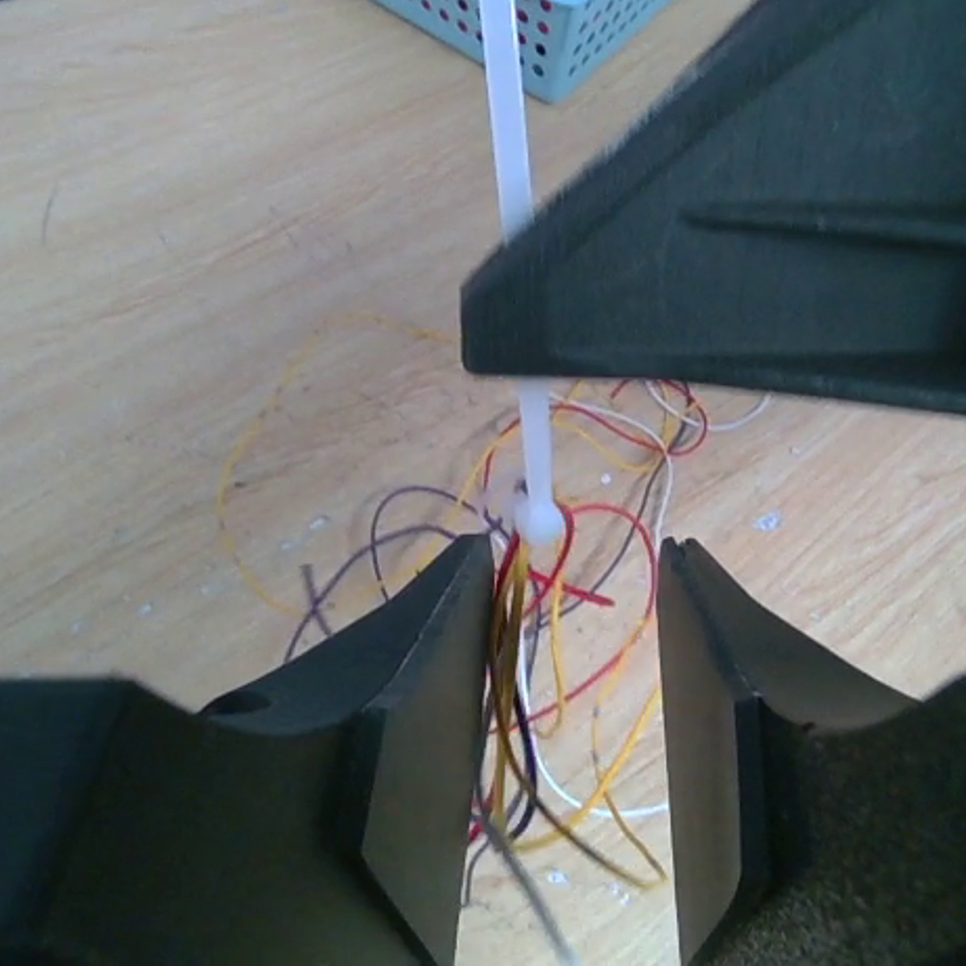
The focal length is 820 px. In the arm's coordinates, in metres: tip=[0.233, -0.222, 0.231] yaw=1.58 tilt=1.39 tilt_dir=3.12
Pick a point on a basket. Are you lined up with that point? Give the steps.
Basket: at (573, 28)
Where the gripper would land if lowered straight down: (478, 765)
Offset right in the picture: about 0.031 m
Offset up in the picture: about 0.397 m
Picture right, in the arm's axes = (cos(yaw), sin(yaw)) = (cos(1.58), sin(1.58)) = (-0.009, 1.000)
Picture up, in the arm's axes = (-sin(yaw), cos(yaw)) = (-1.000, -0.009)
Move = offset right * picture right + offset up * picture up = 0.031 * (-0.009, 1.000) + 0.397 * (-1.000, -0.009) = (-0.397, 0.027) m
Target = tip + move = (0.233, -0.222) + (-0.397, 0.027) = (-0.164, -0.195) m
Distance to move = sqrt((-0.397)^2 + 0.027^2) = 0.398 m
Lined up (within 0.02 m)? 0.398 >= 0.02, so no
